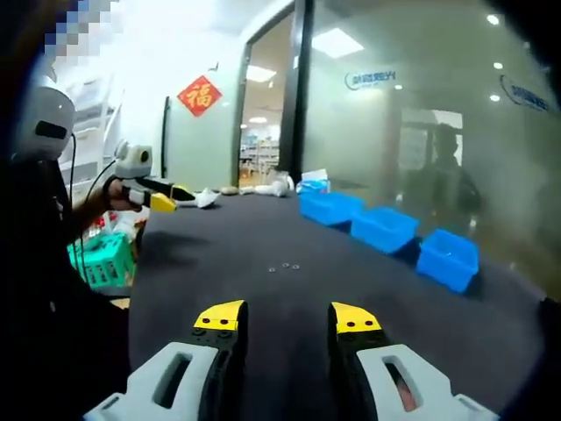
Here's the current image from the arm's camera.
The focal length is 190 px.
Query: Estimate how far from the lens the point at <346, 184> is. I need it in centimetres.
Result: 73.8 cm.
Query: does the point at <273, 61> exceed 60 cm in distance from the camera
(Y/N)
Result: Y
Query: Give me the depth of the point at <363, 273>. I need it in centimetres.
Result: 26.6 cm, roughly.
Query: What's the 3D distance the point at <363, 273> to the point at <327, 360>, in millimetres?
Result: They're about 166 mm apart.
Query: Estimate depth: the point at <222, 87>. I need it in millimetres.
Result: Looks like 1399 mm.
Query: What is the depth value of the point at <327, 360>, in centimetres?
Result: 12.7 cm.
